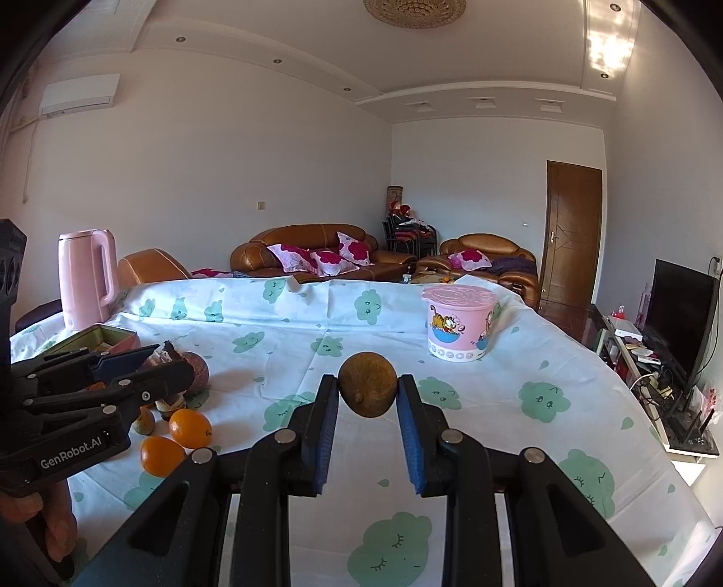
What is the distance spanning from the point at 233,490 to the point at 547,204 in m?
4.355

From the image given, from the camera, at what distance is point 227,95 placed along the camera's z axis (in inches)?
75.77

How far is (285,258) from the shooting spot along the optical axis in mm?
2370

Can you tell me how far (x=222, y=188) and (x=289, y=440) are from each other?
285.2 cm

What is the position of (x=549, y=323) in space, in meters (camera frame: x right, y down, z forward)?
(0.256, 0.017, 0.323)

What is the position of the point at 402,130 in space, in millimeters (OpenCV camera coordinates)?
(659, -3136, 4039)

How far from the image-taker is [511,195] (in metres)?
3.394

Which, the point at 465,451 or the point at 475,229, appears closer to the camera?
the point at 465,451

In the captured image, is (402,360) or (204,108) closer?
(402,360)

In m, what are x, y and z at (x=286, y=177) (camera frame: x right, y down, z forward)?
(-0.893, -1.534, 2.827)

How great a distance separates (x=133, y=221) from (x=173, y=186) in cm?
48.5

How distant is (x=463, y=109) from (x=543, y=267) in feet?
8.639

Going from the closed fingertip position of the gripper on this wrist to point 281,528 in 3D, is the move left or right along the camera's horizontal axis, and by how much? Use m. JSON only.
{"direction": "left", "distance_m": 0.020}

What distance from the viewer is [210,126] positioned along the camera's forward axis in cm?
193.1

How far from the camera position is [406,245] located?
3.907 metres

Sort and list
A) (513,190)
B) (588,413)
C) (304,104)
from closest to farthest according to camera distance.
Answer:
(588,413)
(304,104)
(513,190)

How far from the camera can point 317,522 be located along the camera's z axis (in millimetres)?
139

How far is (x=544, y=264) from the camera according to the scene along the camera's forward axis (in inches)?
132.74

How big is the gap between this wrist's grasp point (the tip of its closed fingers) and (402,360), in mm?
233

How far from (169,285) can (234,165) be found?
96.11 inches

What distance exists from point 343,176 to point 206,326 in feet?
11.919

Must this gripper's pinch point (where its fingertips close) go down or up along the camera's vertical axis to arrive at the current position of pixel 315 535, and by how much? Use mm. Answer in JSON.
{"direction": "down", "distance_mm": 103}

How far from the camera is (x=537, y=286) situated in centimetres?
274.6

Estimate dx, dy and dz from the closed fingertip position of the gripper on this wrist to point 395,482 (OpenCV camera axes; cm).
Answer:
(2.2, 8.9, 4.6)

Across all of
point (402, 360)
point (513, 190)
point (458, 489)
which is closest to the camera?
point (458, 489)

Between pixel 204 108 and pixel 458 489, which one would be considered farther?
pixel 204 108

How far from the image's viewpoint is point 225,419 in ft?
0.748
